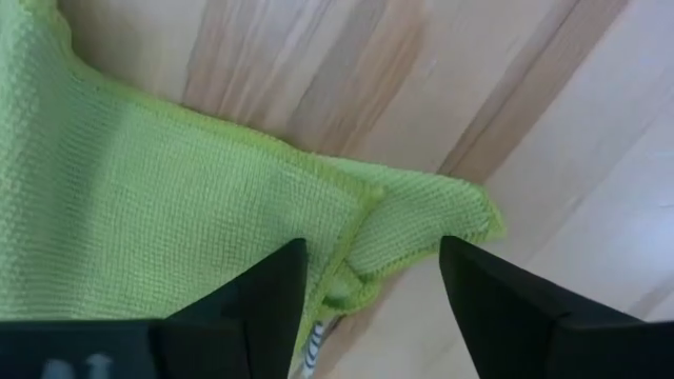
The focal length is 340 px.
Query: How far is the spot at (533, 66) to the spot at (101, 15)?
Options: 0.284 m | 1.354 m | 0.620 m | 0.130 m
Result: 0.130 m
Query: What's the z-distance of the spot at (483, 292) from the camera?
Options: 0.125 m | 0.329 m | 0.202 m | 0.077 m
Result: 0.077 m
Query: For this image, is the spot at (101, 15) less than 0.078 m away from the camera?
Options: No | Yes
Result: No
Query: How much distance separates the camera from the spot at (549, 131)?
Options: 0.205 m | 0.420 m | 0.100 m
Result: 0.100 m
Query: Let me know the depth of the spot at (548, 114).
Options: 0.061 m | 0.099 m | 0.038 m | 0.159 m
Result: 0.099 m
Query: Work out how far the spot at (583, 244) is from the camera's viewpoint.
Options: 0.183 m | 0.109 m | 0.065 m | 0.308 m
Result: 0.109 m
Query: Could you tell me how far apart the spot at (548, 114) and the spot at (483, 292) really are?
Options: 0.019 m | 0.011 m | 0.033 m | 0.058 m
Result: 0.058 m
